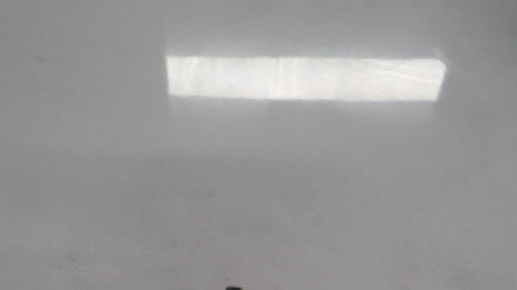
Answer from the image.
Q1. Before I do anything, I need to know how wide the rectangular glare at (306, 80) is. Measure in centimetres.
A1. 1.6

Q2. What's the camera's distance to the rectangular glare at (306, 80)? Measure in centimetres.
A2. 16.6

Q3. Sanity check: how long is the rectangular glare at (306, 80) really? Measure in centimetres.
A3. 9.8

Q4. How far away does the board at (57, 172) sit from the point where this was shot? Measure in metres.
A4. 0.172

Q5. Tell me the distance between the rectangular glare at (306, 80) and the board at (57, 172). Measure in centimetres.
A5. 9.8

